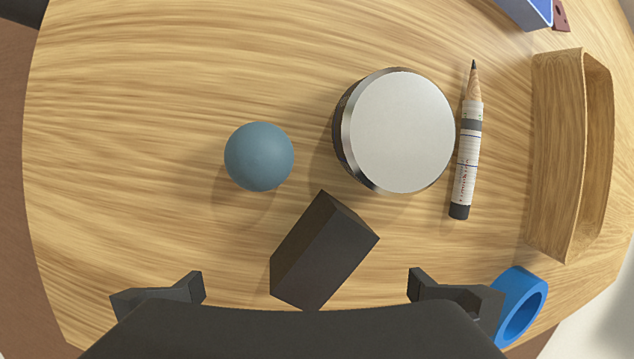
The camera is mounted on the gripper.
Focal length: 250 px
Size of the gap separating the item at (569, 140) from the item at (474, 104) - 10.9 cm
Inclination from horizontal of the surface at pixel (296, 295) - 0 deg
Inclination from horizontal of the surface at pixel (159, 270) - 0 deg
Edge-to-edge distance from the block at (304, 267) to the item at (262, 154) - 2.9 cm
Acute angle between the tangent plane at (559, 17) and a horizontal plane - 4 deg
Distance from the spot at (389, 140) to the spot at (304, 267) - 9.0 cm
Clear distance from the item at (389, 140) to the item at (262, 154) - 2.8 cm
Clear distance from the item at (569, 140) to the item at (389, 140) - 15.8 cm
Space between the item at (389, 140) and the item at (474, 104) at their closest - 2.6 cm
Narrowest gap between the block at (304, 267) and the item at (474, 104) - 8.5 cm
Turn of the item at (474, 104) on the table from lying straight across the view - 86 deg
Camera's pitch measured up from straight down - 15 deg
